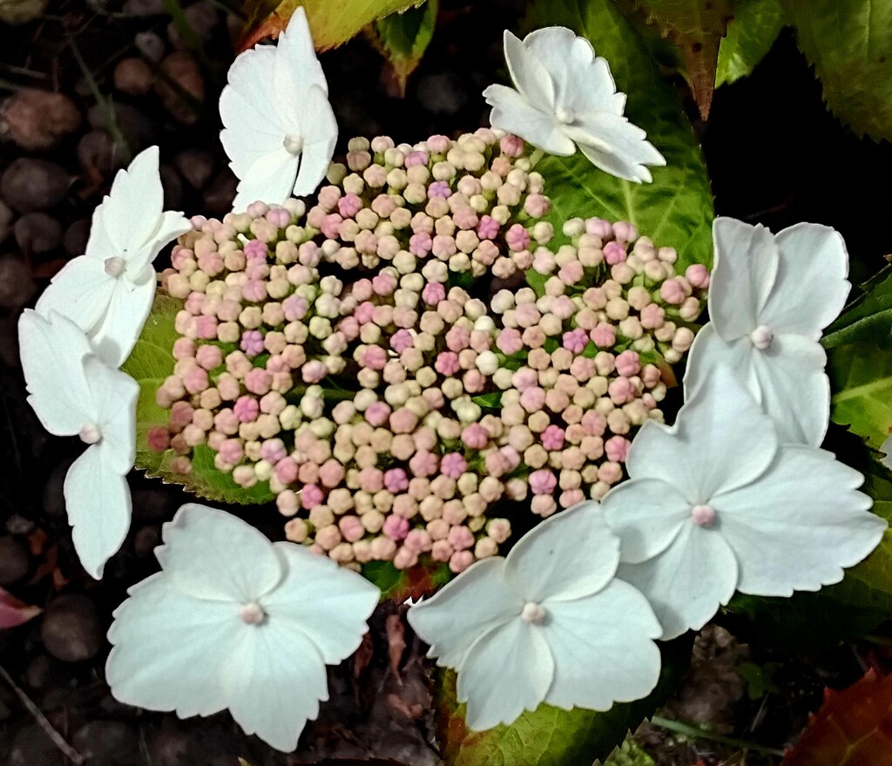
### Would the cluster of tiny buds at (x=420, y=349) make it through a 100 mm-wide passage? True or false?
True.

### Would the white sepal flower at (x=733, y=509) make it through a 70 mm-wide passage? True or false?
True.

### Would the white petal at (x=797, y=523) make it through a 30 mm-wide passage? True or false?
True.

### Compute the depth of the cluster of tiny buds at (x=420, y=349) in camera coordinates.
193 mm.

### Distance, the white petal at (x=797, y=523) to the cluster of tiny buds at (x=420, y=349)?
55 mm.

